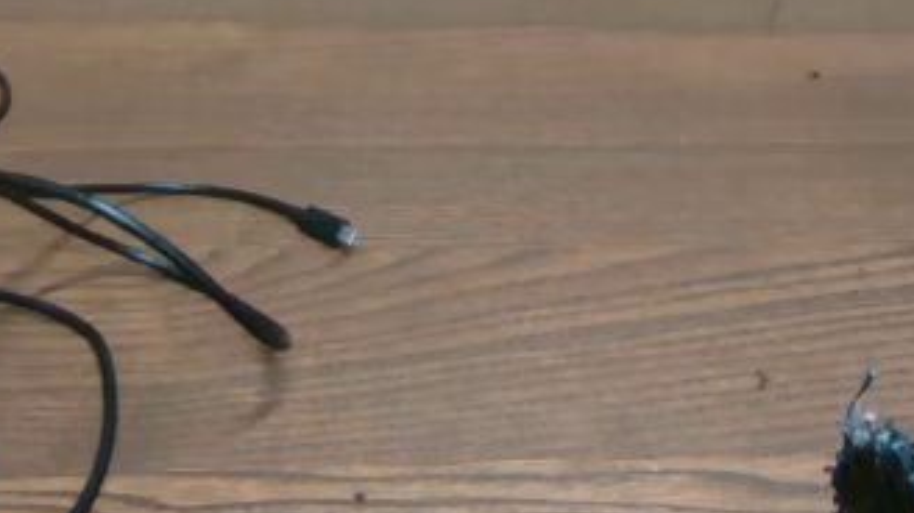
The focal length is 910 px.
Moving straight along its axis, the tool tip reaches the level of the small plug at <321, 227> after 280 millimetres.
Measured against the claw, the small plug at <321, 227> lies left.
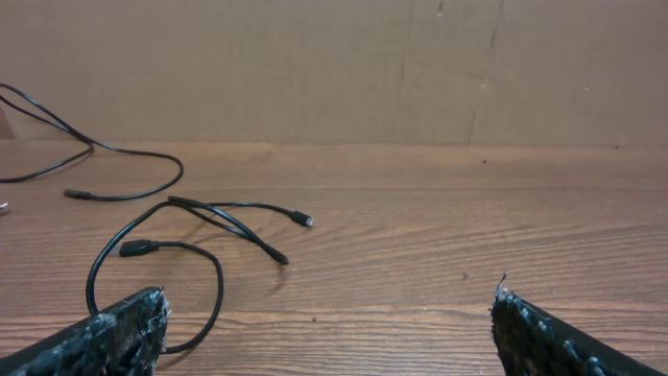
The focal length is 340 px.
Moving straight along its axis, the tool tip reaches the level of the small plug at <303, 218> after 279 millimetres.
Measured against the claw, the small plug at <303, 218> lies left.
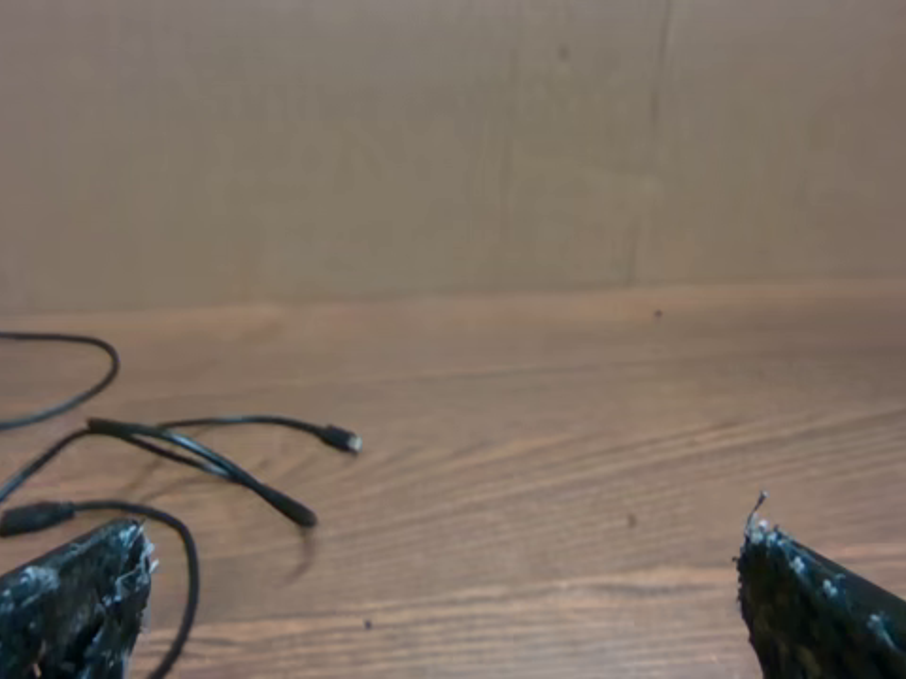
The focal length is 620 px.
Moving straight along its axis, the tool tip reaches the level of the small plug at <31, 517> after 188 millimetres.
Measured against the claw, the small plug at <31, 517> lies left.
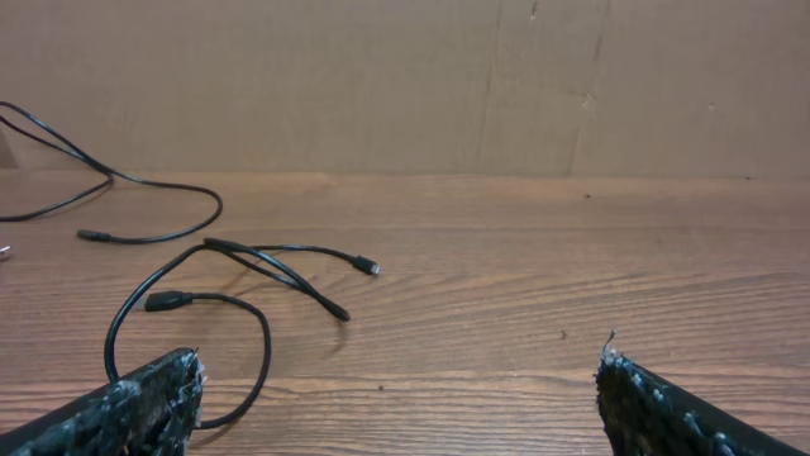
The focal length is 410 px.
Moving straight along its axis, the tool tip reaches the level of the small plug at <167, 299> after 216 millimetres.
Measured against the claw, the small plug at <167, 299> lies left.
